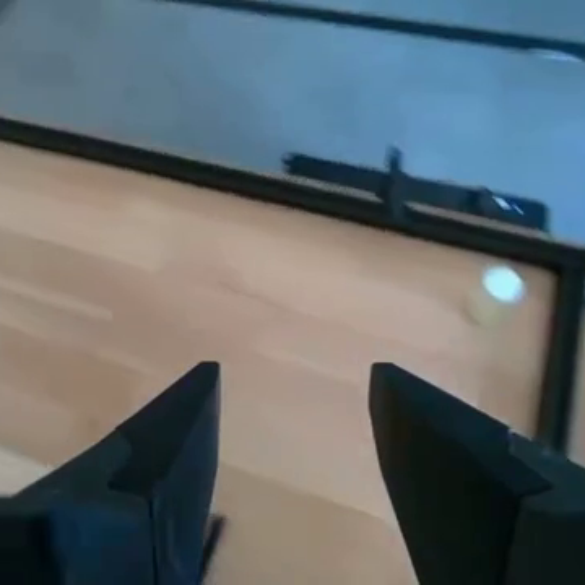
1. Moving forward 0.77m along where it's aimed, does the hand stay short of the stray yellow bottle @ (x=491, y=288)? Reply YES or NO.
NO
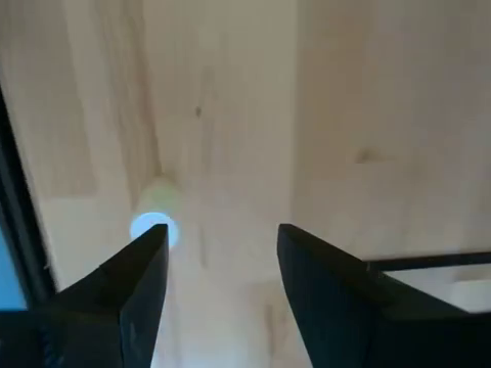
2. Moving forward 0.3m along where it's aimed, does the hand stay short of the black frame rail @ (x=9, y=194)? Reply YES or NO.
NO
